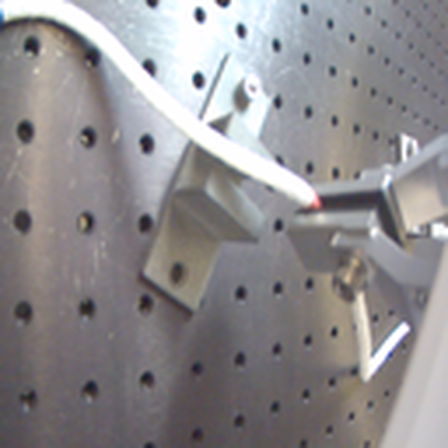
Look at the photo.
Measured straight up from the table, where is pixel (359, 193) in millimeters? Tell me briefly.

Its height is 67 millimetres.

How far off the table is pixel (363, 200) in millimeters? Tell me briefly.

It's 68 millimetres up.

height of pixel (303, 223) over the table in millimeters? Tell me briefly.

Its height is 50 millimetres.

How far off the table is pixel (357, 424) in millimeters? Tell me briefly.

Its height is 0 millimetres.

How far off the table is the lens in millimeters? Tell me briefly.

The camera is at 135 millimetres.

